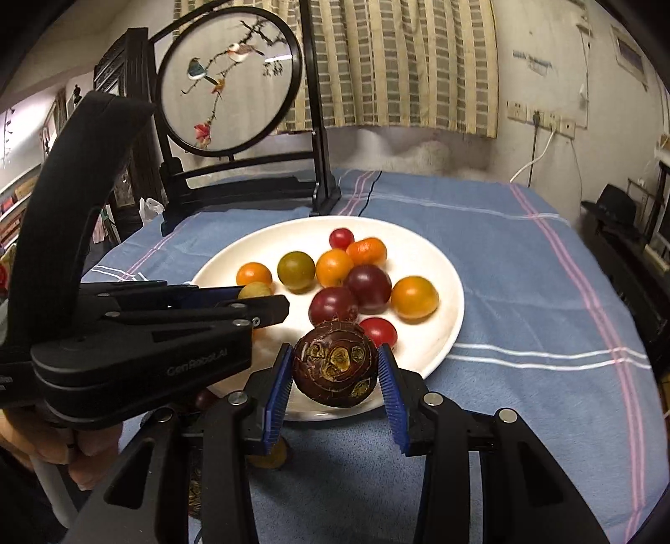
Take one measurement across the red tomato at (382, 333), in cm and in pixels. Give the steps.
Physical span ≈ 2.6 cm
Edges: (370, 317), (393, 347)
Span in the image = sqrt((393 - 370)^2 + (347 - 317)^2) = 38 px
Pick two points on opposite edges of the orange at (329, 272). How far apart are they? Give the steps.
Physical span ≈ 3.7 cm
Edges: (321, 284), (344, 251)
Span in the image = sqrt((344 - 321)^2 + (284 - 251)^2) = 40 px
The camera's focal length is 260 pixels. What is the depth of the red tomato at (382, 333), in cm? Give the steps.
Distance from the camera = focal length * physical span / span in the image = 260 * 2.6 / 38 = 17.8 cm
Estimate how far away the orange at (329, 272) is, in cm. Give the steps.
Distance from the camera = focal length * physical span / span in the image = 260 * 3.7 / 40 = 24.1 cm
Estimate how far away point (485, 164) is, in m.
0.830
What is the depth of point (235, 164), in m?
0.400
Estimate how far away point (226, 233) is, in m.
0.393
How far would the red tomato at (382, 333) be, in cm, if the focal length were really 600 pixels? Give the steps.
Distance from the camera = focal length * physical span / span in the image = 600 * 2.6 / 38 = 41.1 cm
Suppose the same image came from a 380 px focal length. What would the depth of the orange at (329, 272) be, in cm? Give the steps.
Distance from the camera = focal length * physical span / span in the image = 380 * 3.7 / 40 = 35.1 cm
